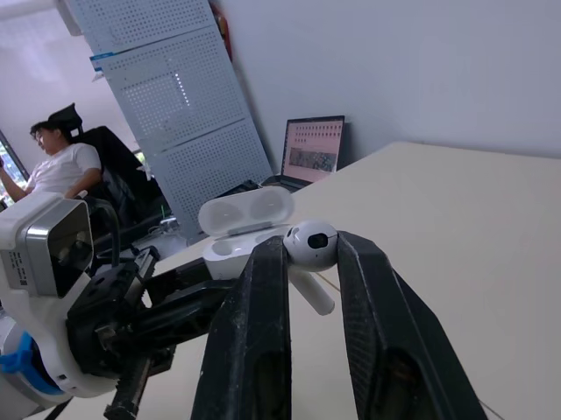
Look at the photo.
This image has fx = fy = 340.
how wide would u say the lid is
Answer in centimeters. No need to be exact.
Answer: 2
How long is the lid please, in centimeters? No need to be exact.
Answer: 5
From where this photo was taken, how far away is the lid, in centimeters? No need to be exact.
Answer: 17
